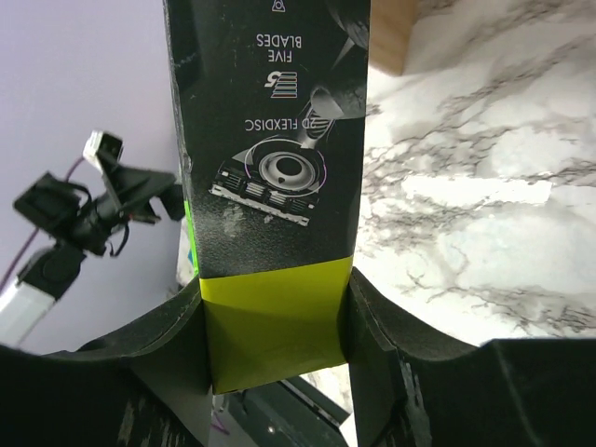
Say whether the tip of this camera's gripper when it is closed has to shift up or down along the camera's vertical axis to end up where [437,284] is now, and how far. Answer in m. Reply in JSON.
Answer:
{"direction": "down", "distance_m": 0.041}

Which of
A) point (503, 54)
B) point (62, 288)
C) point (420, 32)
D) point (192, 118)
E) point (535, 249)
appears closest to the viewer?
point (192, 118)

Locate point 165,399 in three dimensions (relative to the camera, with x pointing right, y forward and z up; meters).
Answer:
(-0.027, 0.072, -0.035)

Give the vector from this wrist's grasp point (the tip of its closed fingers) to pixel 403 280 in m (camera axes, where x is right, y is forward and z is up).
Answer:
(0.121, 0.257, -0.042)

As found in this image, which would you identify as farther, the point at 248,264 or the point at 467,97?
the point at 467,97

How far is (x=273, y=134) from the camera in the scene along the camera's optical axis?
0.325 feet

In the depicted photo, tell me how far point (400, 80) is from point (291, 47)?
363mm

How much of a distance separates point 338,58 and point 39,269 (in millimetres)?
550

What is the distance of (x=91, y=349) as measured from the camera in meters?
0.07

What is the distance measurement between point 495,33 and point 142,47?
0.72m

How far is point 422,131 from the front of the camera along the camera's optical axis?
393 mm

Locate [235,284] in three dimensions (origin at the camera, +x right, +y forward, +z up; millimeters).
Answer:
(-19, 109, -18)

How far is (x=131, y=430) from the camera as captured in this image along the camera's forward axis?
0.06 meters

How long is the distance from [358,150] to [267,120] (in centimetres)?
3.0

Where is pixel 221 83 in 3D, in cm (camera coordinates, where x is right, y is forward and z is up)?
(-2.0, 9.0, 3.5)

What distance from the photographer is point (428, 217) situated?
38.5 cm

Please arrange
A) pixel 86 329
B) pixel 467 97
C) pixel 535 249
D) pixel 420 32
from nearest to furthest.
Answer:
pixel 535 249 < pixel 467 97 < pixel 420 32 < pixel 86 329

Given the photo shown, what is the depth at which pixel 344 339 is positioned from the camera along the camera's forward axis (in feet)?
0.43

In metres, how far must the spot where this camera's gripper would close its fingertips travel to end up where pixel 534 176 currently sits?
0.27

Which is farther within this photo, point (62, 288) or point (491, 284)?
point (62, 288)

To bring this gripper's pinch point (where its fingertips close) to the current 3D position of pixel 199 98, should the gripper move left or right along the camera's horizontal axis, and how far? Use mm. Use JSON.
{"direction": "left", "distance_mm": 19}

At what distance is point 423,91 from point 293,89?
0.34m

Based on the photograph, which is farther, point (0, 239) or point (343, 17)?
point (0, 239)

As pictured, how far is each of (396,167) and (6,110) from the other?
708 mm

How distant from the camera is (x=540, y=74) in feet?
1.01

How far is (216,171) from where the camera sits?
9.7 centimetres

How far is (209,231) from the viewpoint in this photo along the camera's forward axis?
101 mm
